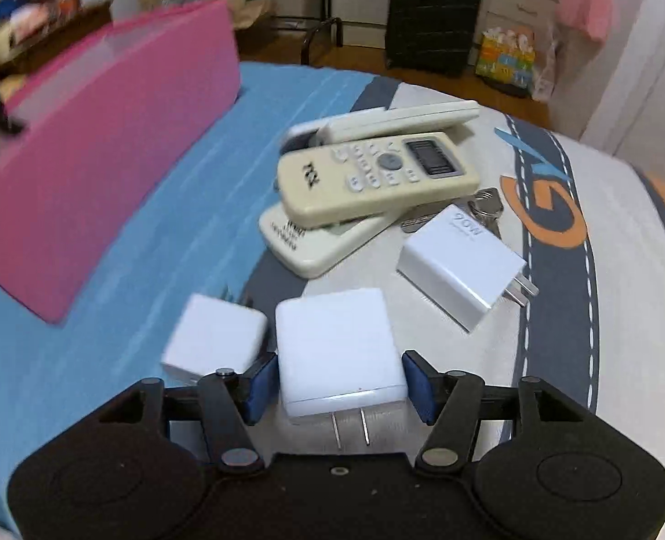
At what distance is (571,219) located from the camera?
21.9cm

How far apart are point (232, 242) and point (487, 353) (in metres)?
0.16

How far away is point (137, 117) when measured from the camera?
0.661 ft

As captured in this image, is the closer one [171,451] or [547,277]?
[171,451]

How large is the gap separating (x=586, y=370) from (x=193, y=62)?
366mm

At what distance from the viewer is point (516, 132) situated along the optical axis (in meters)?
0.29

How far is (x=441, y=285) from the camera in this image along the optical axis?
0.17 metres

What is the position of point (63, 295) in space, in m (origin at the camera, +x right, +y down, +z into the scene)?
(-0.186, 0.015, 0.180)

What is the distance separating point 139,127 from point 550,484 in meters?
0.28

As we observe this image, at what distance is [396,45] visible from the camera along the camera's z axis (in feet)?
3.91

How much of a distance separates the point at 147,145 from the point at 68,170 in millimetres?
75

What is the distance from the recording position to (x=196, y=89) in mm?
251

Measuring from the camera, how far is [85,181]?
17.7 centimetres

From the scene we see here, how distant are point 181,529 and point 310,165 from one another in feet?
0.64

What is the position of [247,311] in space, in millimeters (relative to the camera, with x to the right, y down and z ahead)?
(-40, 19, 156)

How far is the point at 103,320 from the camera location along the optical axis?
0.18 metres

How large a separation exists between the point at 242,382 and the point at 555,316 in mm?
181

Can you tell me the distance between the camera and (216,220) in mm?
218

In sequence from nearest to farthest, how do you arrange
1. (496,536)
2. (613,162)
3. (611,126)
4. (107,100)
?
1. (496,536)
2. (107,100)
3. (613,162)
4. (611,126)

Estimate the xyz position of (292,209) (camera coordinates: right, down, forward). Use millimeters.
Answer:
(-22, -34, 187)

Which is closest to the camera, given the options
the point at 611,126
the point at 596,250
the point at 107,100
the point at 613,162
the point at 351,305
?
the point at 351,305

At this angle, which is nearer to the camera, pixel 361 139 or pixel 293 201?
pixel 293 201
